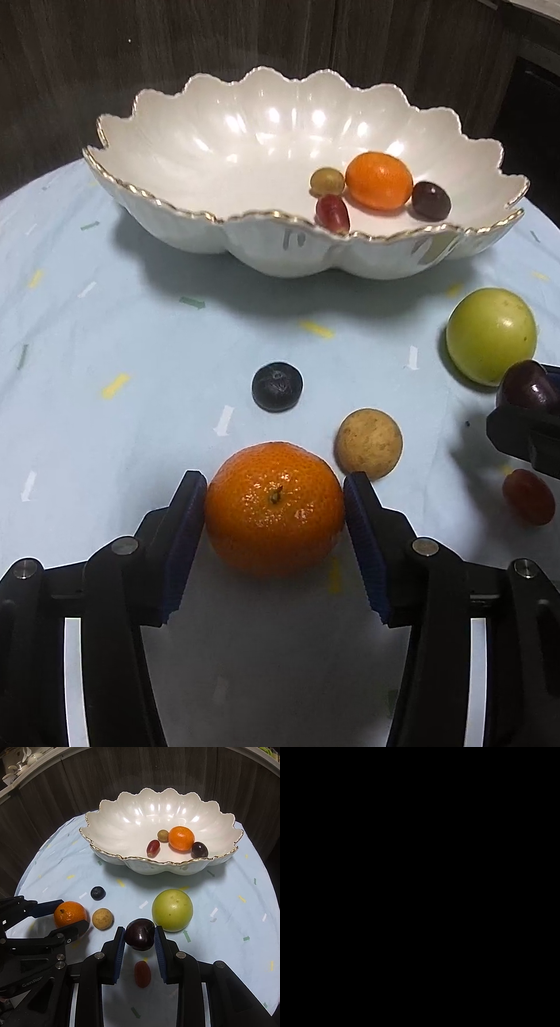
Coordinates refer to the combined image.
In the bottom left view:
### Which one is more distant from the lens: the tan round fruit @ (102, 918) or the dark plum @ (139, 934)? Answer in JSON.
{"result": "tan round fruit"}

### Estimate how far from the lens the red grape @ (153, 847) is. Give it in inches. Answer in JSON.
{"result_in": 8.2}

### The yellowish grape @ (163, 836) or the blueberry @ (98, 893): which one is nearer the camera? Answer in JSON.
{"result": "blueberry"}

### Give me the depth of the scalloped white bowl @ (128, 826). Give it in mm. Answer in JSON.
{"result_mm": 280}

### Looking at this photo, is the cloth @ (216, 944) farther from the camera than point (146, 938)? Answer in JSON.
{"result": true}

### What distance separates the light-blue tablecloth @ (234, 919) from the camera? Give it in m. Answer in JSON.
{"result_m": 0.145}

